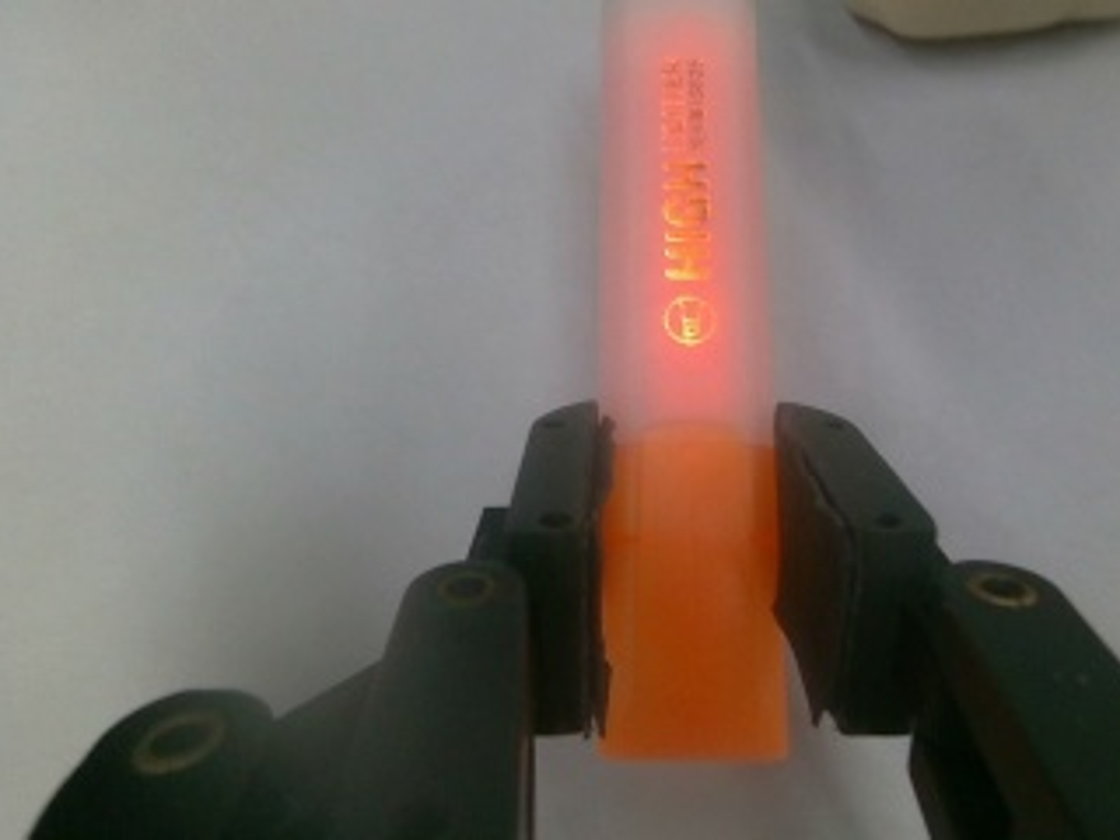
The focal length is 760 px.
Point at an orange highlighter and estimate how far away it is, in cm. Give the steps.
Location: (694, 649)
Edges: (603, 379), (768, 379)
Size in pixels = 768 - 603 = 165 px
Real size ~ 1.9 cm
Distance = focal length * real size / size in pixels = 760 * 1.9 / 165 = 8.8 cm
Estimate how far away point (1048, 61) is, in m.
0.155
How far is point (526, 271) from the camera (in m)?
0.148
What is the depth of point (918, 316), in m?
0.140
